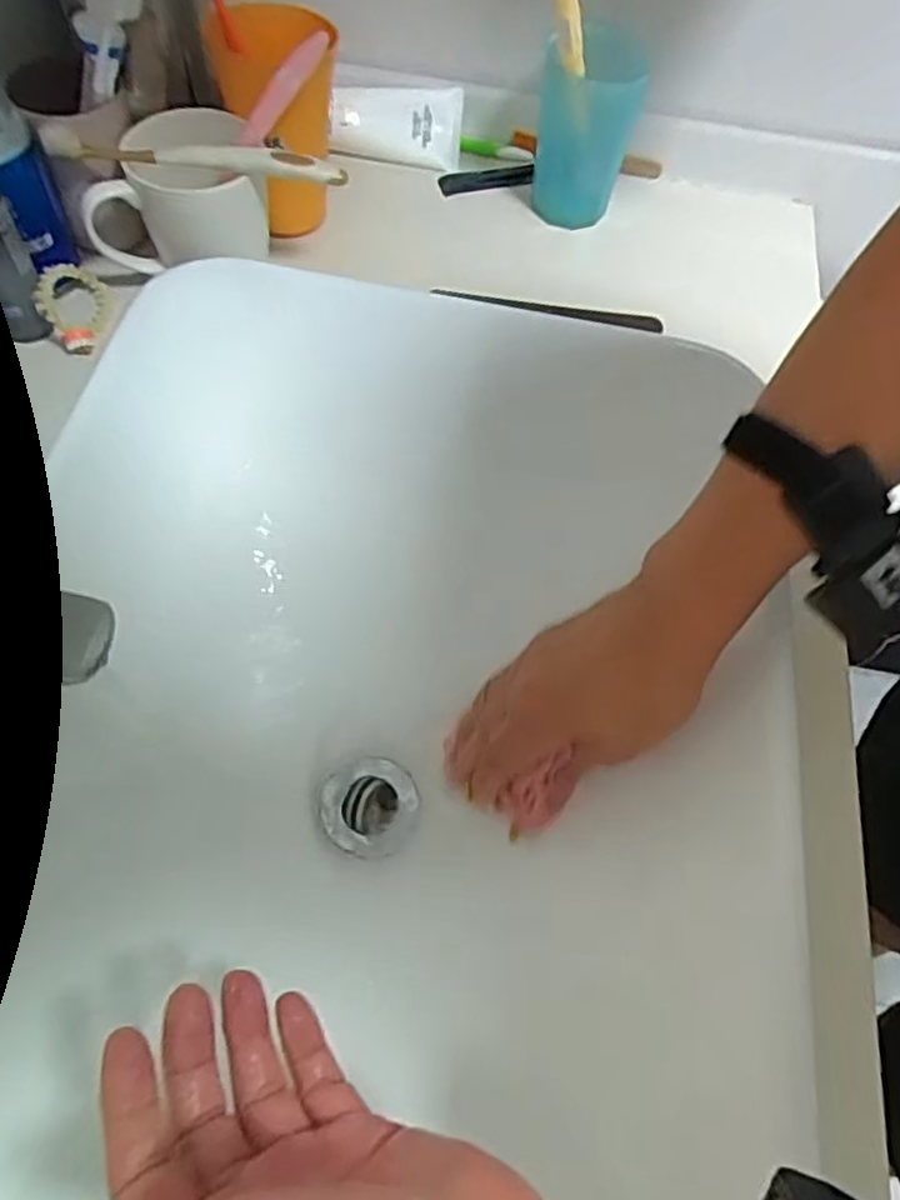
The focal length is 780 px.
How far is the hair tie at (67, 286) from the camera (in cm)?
52.2
